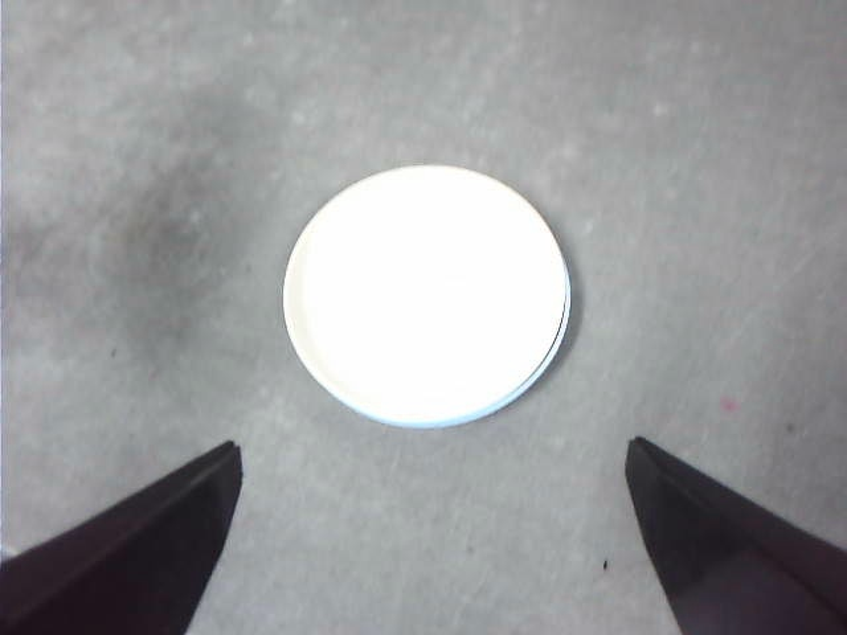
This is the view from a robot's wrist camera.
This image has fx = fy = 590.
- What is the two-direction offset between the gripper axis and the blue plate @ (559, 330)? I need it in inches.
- Right by 3.4 inches, then down by 3.4 inches
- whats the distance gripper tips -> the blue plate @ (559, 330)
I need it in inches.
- 11.9 inches
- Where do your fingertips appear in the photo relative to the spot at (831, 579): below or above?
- Above
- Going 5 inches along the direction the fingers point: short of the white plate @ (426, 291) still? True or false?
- True
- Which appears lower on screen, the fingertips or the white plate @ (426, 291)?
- The fingertips
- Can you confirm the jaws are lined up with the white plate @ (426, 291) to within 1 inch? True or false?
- False
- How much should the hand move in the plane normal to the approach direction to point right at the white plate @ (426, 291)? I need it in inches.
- Left by 0.2 inches, then down by 3.0 inches
